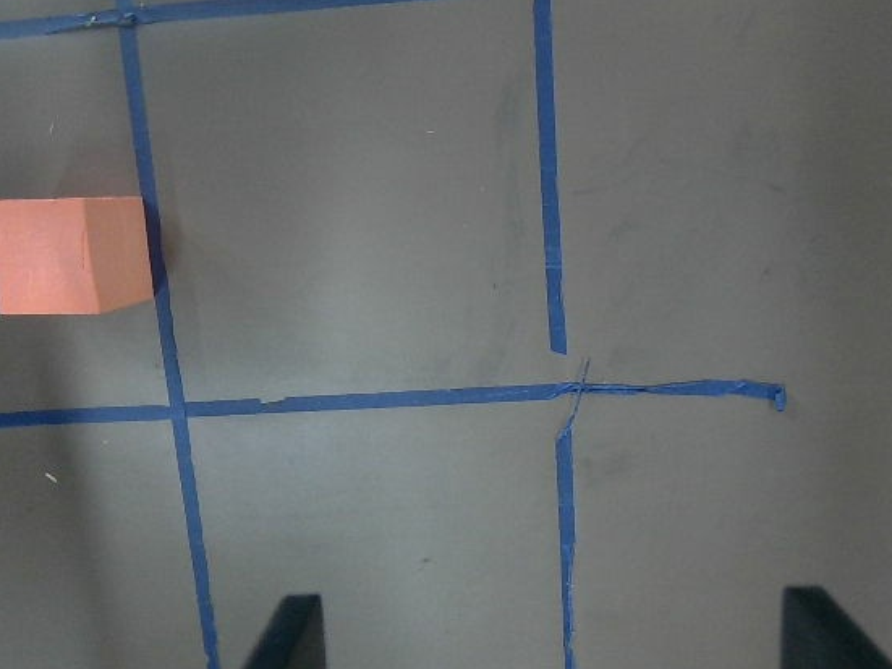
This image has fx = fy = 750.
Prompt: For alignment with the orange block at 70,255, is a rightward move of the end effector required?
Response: no

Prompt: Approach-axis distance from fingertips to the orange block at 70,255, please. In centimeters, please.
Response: 25 cm

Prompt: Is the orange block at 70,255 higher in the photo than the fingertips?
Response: yes

